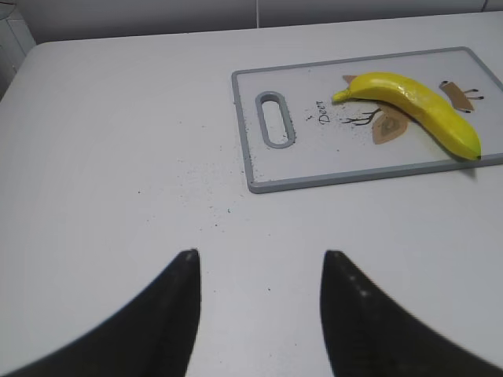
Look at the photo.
From the lens, the cutting board located at (314, 157) is about 456 mm away.
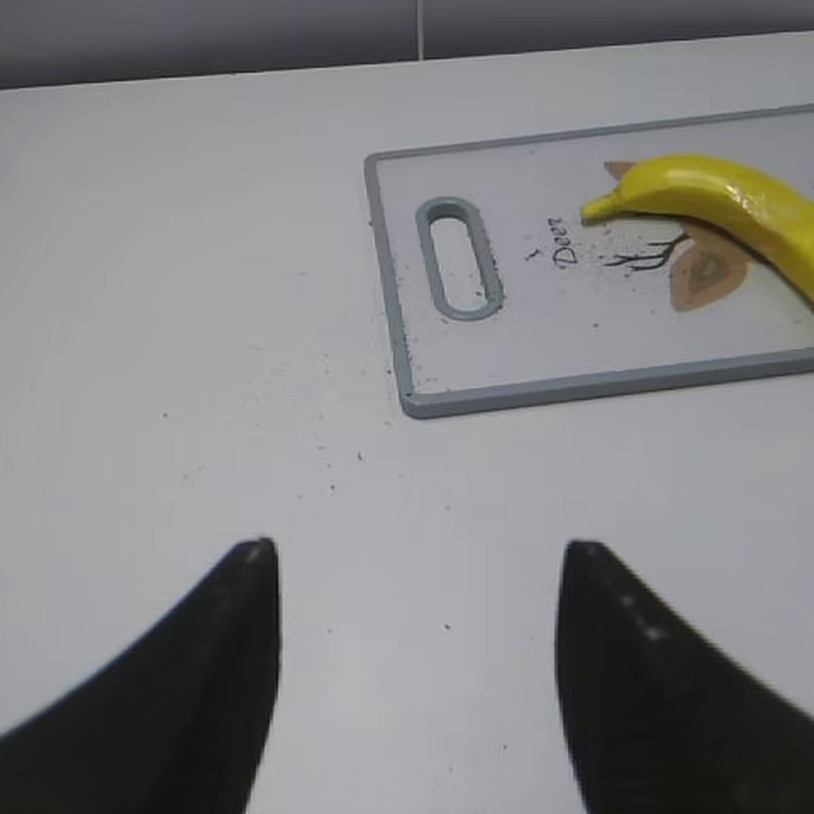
From the lens, the banana located at (774, 231) is about 465 mm away.
